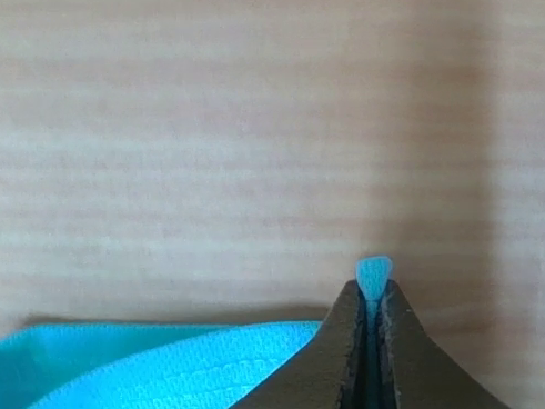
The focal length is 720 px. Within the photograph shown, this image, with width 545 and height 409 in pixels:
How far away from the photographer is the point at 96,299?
0.540ft

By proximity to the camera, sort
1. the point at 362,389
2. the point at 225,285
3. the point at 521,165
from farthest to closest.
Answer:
the point at 225,285 → the point at 521,165 → the point at 362,389

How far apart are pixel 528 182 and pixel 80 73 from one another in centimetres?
9.2

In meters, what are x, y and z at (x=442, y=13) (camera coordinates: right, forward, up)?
(0.032, 0.131, 0.036)

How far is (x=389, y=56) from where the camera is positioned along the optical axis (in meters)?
0.135

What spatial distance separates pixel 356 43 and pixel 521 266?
56 mm

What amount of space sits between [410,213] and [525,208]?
0.023 meters

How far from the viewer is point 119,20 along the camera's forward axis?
0.144 meters

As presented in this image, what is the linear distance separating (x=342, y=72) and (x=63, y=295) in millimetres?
79

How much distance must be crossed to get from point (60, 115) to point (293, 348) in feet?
0.222

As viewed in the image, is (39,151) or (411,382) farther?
(39,151)

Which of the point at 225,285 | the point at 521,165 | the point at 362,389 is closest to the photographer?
the point at 362,389

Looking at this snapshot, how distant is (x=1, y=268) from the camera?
0.546 feet

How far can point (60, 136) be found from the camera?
0.505 feet

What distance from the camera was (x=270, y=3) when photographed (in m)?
0.137

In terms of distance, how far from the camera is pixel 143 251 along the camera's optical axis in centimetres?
15.9

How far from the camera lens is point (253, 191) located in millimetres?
149

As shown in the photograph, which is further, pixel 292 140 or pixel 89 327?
pixel 89 327

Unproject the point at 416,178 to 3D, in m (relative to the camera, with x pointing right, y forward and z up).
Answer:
(0.029, 0.142, 0.005)

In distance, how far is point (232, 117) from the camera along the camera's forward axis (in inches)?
5.72

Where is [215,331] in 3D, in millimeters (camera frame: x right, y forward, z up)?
(-12, 158, -27)

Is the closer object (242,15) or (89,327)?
(242,15)
